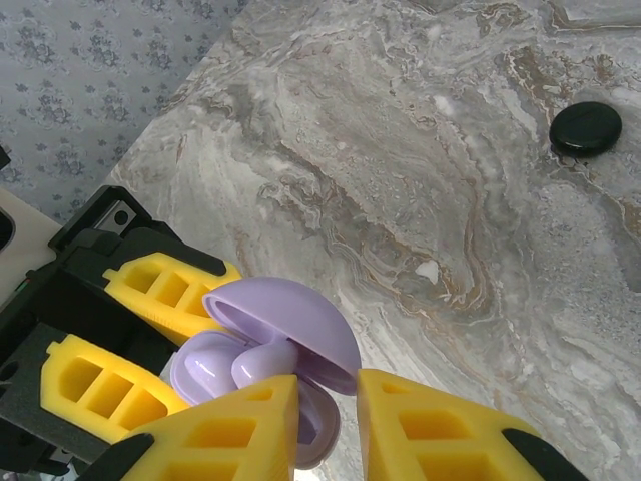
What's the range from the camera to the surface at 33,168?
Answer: ~594 millimetres.
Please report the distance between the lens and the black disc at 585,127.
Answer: ~307 millimetres.
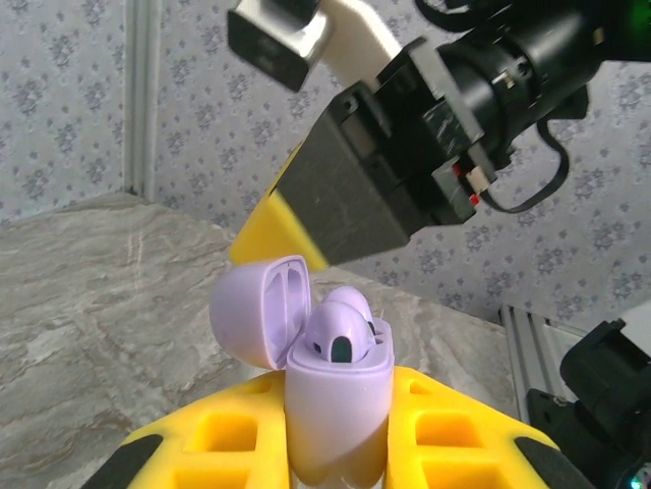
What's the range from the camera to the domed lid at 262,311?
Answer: ~67 millimetres.
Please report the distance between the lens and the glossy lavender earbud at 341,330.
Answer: ~67 millimetres.
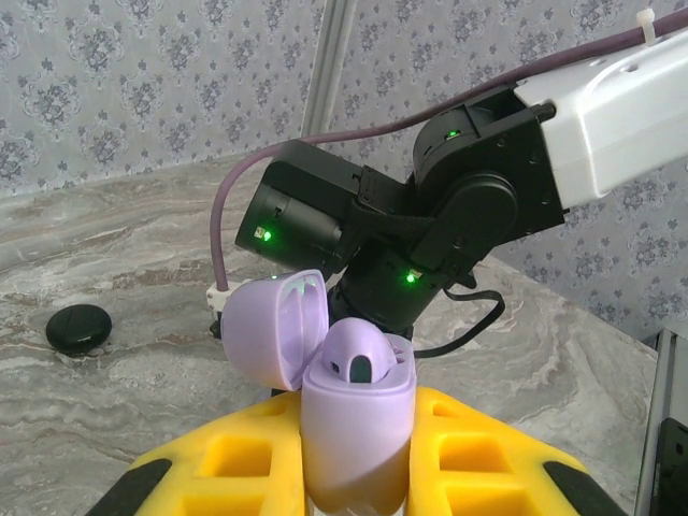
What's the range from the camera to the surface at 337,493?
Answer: ~67 millimetres.
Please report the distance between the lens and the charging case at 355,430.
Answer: ~64 millimetres.
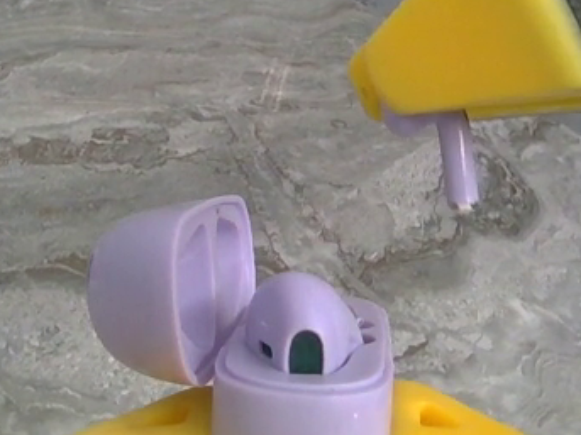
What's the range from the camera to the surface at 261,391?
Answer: ~62 millimetres.
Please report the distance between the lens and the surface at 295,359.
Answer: ~65 millimetres.
